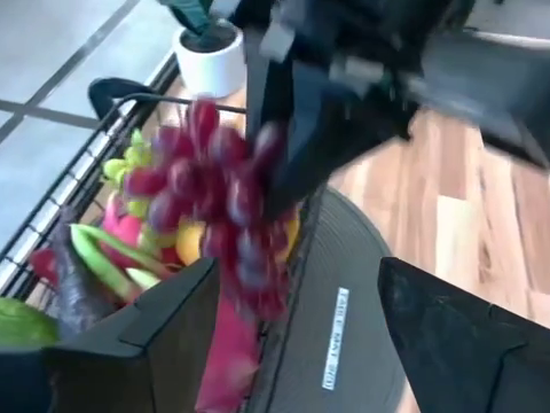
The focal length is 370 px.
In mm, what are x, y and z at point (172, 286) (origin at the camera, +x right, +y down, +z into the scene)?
(-23, 18, 82)

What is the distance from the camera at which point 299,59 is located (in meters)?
0.163

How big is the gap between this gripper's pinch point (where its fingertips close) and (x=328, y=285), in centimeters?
27.9

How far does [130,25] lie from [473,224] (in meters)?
2.386

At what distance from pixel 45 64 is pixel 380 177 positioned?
2.204 meters

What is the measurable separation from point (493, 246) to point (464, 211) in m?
0.049

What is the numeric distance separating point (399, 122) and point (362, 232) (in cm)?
26.2

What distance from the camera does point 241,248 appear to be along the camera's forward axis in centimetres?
18.3

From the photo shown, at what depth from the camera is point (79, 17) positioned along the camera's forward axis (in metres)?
2.290

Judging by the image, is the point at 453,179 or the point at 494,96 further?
the point at 453,179

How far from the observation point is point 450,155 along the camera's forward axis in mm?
481

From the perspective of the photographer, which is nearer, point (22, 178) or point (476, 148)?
point (476, 148)

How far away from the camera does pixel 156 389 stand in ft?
0.201

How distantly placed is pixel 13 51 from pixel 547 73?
266.5 cm

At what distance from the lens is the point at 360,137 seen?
16.8 cm

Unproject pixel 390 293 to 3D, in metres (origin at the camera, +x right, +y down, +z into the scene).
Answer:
(0.030, 0.023, 0.098)

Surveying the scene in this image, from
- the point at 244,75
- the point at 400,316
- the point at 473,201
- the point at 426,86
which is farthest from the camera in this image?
the point at 244,75

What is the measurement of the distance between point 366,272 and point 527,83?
284 millimetres

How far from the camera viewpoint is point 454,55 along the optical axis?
14.2 cm

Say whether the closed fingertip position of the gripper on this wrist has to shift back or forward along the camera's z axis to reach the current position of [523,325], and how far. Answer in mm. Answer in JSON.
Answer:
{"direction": "back", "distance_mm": 43}

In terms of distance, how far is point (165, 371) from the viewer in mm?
65

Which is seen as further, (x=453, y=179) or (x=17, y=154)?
(x=17, y=154)

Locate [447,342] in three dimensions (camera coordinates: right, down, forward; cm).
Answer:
(3.4, 2.7, 7.3)

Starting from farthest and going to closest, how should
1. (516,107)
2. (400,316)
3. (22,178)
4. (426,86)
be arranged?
(22,178)
(426,86)
(516,107)
(400,316)

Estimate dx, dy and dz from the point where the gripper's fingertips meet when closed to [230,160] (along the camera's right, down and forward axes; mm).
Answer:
(-30, -42, 68)

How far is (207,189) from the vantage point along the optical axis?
0.179 metres

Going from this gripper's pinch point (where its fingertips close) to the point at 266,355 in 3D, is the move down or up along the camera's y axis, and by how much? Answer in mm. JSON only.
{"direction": "down", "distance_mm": 117}
